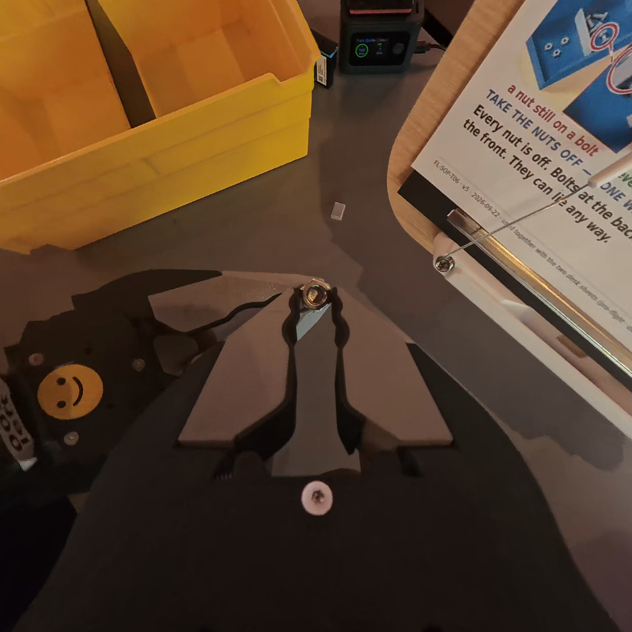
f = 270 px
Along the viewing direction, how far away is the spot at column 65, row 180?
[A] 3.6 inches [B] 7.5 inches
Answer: [B]
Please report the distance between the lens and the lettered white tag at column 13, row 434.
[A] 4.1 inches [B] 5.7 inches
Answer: [A]
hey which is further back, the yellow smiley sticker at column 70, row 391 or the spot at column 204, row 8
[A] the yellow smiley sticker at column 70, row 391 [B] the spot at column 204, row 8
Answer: [B]
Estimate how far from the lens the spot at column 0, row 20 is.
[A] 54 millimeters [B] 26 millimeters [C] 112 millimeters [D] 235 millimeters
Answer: [D]
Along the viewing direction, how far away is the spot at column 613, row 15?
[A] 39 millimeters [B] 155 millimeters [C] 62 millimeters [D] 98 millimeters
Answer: [D]
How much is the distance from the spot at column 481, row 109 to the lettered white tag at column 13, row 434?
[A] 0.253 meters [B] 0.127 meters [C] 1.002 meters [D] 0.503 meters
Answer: [A]
